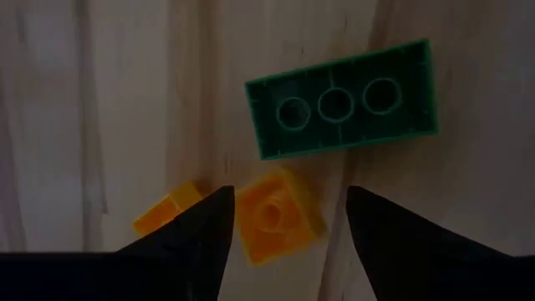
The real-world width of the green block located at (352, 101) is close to 3 cm.
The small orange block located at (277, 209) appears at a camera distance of 12 cm.
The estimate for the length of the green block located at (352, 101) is 6 cm.
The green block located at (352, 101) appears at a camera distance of 10 cm.
